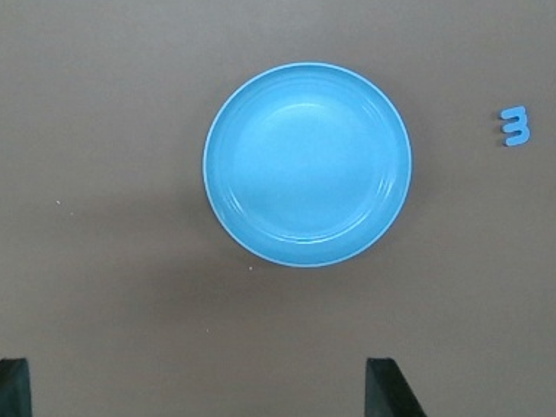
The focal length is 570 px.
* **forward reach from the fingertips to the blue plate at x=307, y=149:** 39.7 centimeters
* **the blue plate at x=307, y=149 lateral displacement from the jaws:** 8.0 centimeters to the right
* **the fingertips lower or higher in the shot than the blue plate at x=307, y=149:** lower
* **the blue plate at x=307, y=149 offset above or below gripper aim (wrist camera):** 3.5 centimeters up
